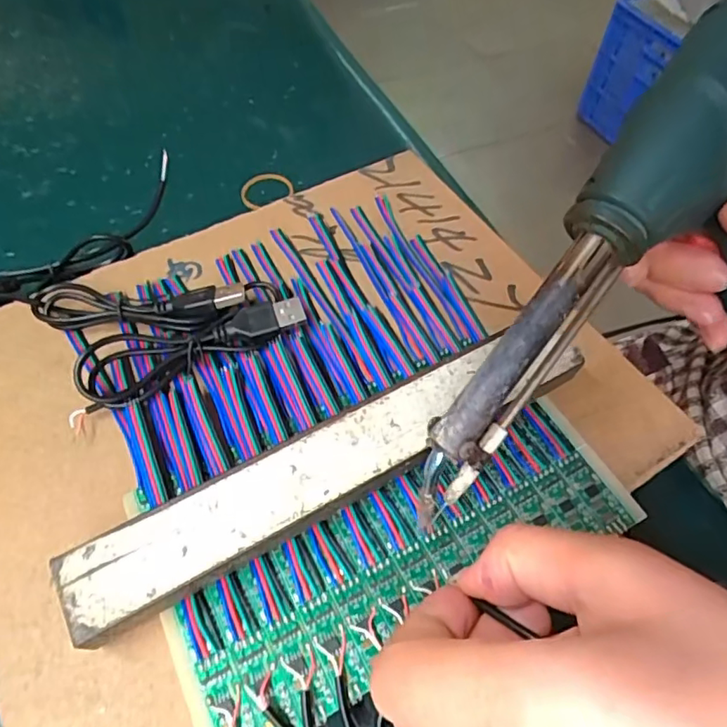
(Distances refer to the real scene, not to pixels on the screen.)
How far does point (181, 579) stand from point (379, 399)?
0.087 metres

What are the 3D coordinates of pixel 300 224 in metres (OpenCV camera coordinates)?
(-0.032, -0.071, 0.285)

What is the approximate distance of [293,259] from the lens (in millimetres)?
265

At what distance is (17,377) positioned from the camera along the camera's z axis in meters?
0.233

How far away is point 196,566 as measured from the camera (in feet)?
0.566

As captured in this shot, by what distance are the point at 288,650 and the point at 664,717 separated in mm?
110

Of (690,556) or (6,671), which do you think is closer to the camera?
(6,671)

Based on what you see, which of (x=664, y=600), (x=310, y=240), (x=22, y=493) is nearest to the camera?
(x=664, y=600)

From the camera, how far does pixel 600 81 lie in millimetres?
1555

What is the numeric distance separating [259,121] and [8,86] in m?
0.188

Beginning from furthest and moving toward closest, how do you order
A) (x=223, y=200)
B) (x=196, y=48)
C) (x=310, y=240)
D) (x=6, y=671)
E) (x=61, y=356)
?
1. (x=196, y=48)
2. (x=223, y=200)
3. (x=310, y=240)
4. (x=61, y=356)
5. (x=6, y=671)

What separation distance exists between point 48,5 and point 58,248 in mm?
291

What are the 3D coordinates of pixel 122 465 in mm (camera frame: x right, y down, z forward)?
(-91, 38, 210)

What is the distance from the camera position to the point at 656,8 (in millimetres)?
1450

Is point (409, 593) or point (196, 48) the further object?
point (196, 48)

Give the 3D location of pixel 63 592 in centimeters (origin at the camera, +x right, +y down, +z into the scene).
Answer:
(-9.0, 6.9, 16.7)

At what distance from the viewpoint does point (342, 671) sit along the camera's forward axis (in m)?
0.174

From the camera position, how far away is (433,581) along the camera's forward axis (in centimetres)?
19.0

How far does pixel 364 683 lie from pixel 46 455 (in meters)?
0.143

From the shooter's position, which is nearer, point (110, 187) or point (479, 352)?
point (479, 352)

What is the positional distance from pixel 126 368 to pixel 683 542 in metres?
0.264

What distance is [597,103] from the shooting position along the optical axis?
1.584 m

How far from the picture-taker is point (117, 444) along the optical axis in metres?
0.215
